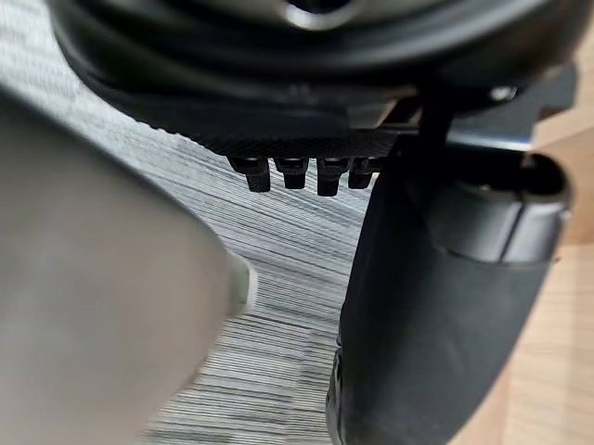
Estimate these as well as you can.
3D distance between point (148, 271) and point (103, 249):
1.5cm
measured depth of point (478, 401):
5.3cm
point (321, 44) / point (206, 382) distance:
51.8cm
